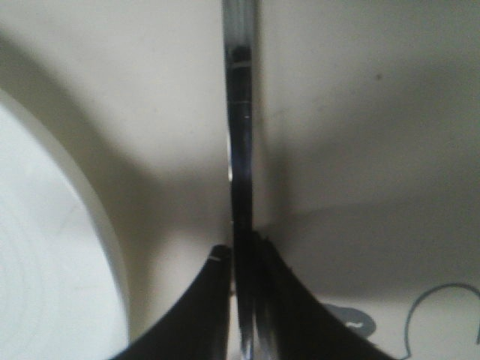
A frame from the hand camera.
The sideways and vertical offset from the gripper's axis to the white plate at (64, 304) is 69 mm to the left and 26 mm down.
Ignoring sideways offset, the white plate at (64, 304) is ahead of the fingertips along the approach axis by 16 mm.
